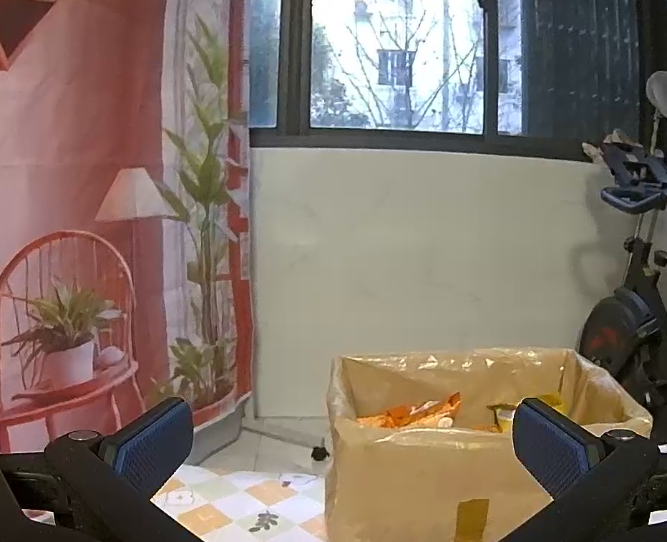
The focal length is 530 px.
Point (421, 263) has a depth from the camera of 1.91 m.
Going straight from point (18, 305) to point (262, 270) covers 1.03 m.
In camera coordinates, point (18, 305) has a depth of 0.93 m.
